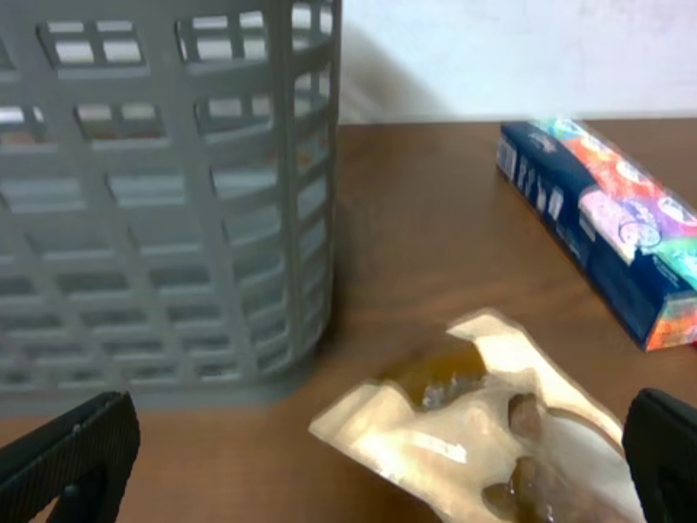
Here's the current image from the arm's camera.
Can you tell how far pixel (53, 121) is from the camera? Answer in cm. 14.3 cm
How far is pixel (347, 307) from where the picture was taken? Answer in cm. 34.9 cm
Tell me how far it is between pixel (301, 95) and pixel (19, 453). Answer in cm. 14.3 cm
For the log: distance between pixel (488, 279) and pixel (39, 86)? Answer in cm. 30.8 cm
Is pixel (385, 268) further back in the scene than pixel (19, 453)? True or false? true
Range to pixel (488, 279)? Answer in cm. 36.4 cm
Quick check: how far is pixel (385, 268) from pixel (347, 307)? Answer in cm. 5.3 cm
